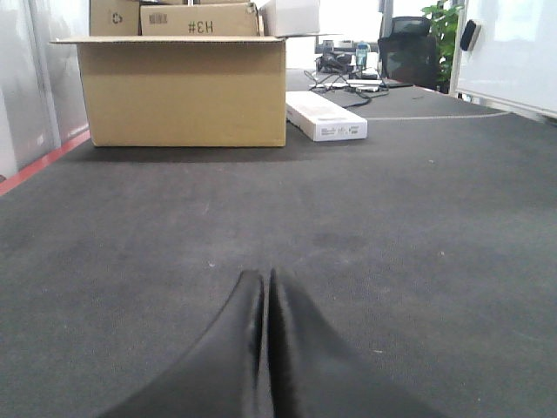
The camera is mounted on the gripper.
Tell me the distance from the viewpoint to the cardboard box. Answer: 948 mm
The cardboard box: how long? Answer: 442 mm
